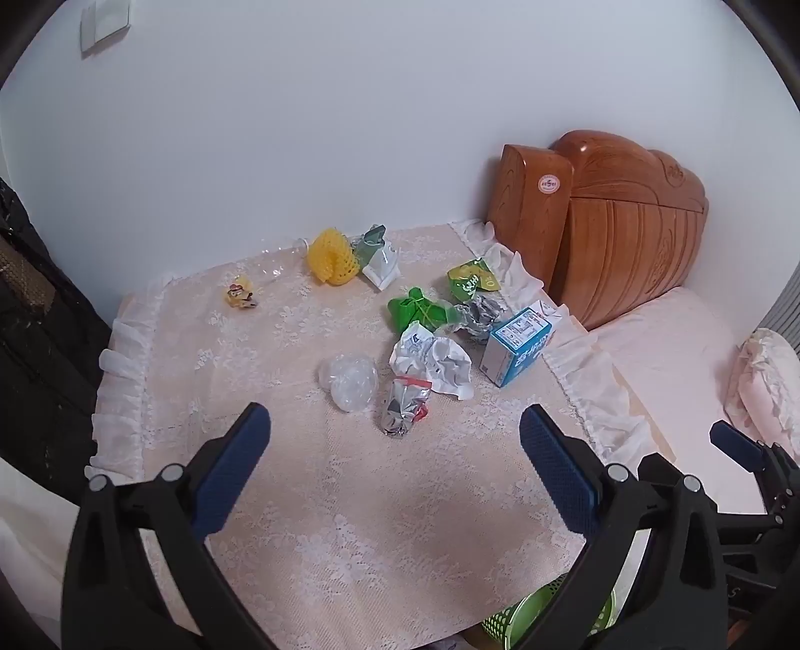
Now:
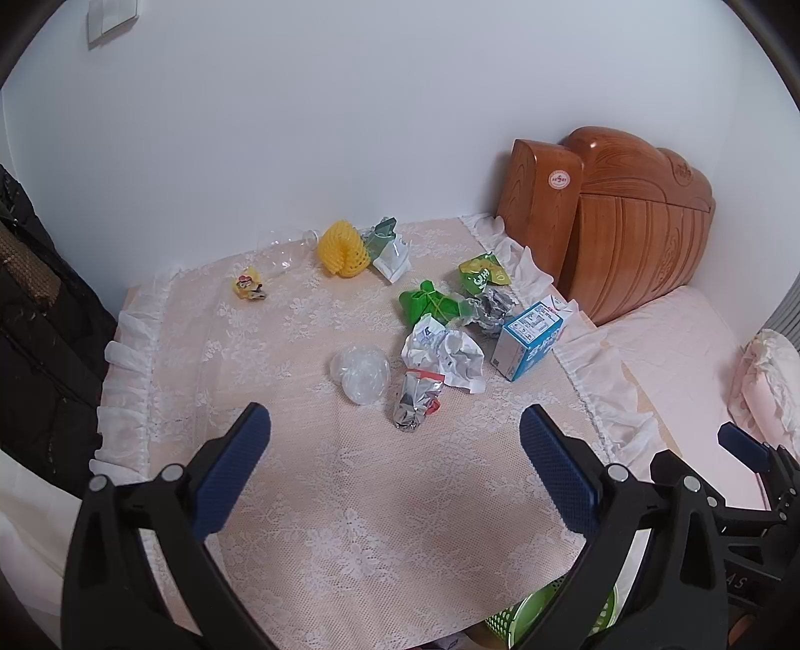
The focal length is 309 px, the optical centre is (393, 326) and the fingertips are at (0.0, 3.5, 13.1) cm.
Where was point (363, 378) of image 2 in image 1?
[351, 386]
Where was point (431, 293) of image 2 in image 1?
[419, 300]
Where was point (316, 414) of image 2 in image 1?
[306, 422]
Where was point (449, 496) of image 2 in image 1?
[438, 502]
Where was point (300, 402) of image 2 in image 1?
[290, 410]
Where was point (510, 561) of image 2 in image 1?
[500, 567]
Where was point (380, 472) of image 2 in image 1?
[369, 479]
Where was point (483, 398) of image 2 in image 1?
[471, 404]
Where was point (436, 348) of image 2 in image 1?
[423, 355]
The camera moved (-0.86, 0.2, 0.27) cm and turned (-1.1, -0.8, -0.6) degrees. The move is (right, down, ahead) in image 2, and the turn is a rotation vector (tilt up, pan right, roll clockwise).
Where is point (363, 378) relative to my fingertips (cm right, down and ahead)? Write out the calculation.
Same point in image 1: (351, 386)
Lens distortion: small
With the camera's turn undone = (351, 386) rotated by (1.1, 0.8, 0.6) degrees = (355, 379)
Disparity in x = 355 - 363 = -8 px, too small to triangulate
Depth by eye ≈ 33.5 cm
Right of the camera ≈ -3.3 cm
Down from the camera ≈ 5.8 cm
From the fingertips = (right, down, depth) - fingertips = (-3.3, 5.8, 33.5) - (0.0, 3.5, 13.1) = (-3.3, 2.3, 20.4) cm
Between the fingers? no
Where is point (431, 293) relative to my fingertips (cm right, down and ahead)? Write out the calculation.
Same point in image 1: (419, 300)
Lens distortion: small
With the camera's turn undone = (419, 300) rotated by (1.1, 0.8, 0.6) degrees = (424, 294)
Disparity in x = 424 - 431 = -7 px, too small to triangulate
Depth by eye ≈ 38.2 cm
Right of the camera = (x - centre x) × depth / focal length = (431 - 393) × 38.2 / 309 = 4.7 cm
Down from the camera = (y - centre y) × depth / focal length = (293 - 326) × 38.2 / 309 = -4.1 cm
From the fingertips = (right, down, depth) - fingertips = (4.7, -4.1, 38.2) - (0.0, 3.5, 13.1) = (4.7, -7.6, 25.1) cm
Between the fingers? no
